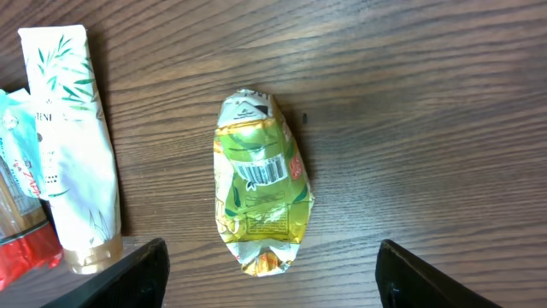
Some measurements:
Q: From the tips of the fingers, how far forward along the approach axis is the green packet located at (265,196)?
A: around 7.6 centimeters
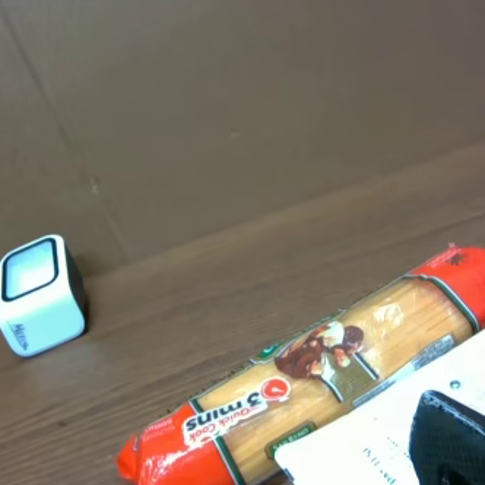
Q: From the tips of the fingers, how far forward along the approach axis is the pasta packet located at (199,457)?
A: around 12.9 centimeters
